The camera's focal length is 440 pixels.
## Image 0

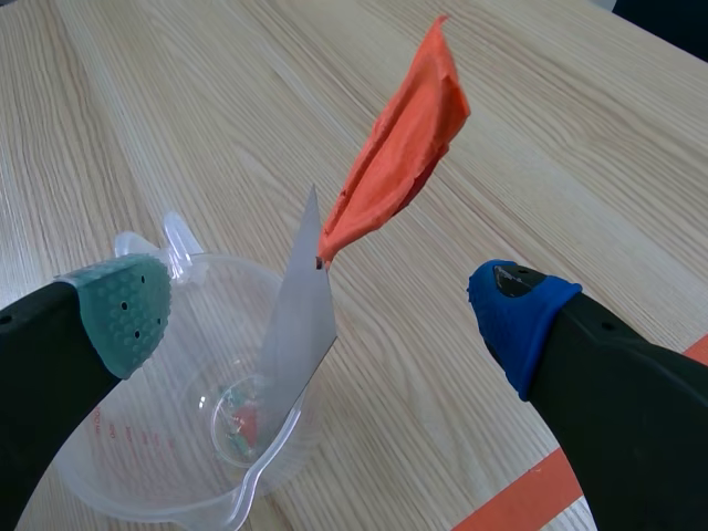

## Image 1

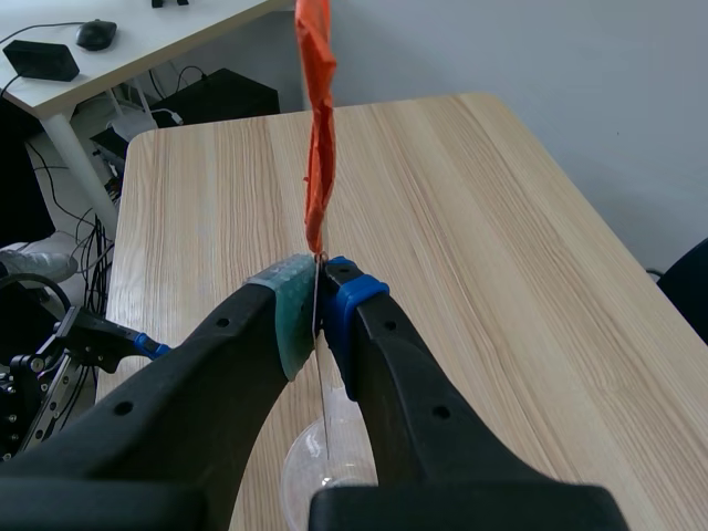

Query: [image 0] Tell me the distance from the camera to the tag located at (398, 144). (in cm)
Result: 7.0 centimeters.
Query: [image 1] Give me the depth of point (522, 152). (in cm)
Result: 63.6 centimeters.
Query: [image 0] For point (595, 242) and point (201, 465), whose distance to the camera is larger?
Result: Point (595, 242).
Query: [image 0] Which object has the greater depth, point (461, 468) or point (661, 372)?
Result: Point (461, 468).
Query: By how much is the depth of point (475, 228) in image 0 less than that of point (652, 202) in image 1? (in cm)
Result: 65.9 centimeters.
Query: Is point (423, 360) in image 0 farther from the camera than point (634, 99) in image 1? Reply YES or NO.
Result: NO.
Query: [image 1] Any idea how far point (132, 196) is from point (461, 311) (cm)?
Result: 44.3 centimeters.
